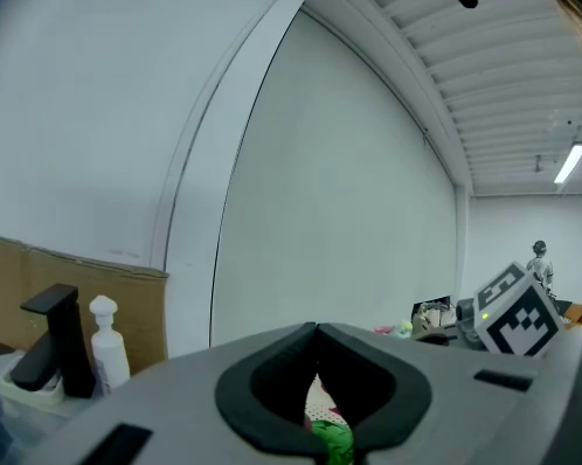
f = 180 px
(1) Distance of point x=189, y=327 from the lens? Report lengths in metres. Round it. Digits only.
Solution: 0.32
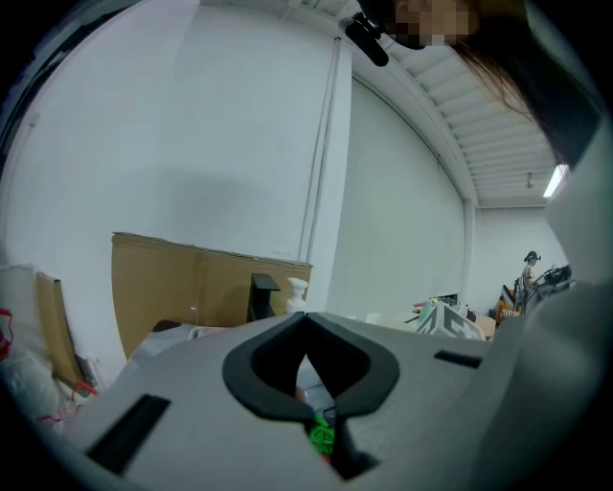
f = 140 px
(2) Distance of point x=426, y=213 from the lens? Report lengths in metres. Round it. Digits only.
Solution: 1.22
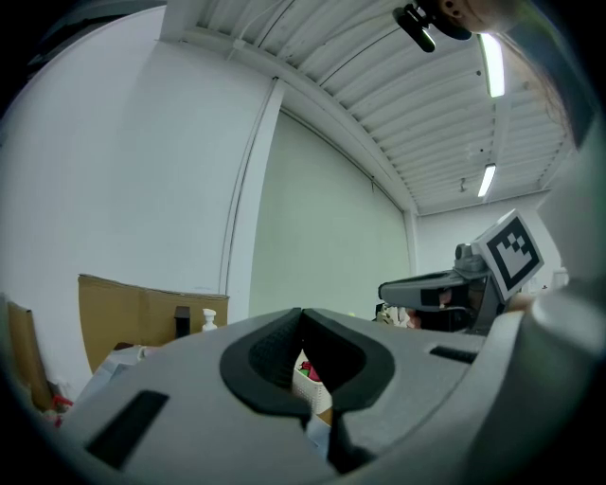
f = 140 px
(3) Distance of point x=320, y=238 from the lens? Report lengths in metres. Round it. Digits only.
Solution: 1.18
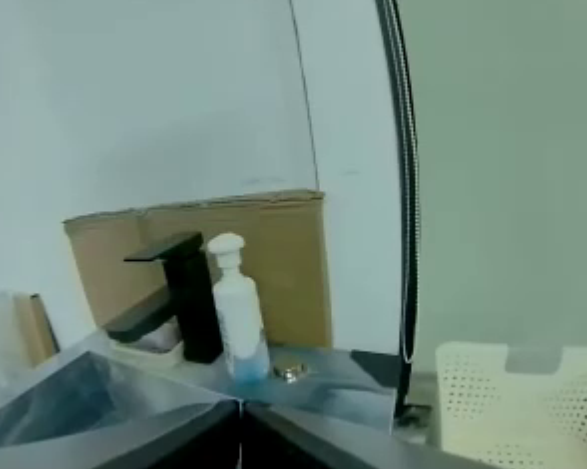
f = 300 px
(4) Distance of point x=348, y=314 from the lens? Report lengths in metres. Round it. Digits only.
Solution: 0.40
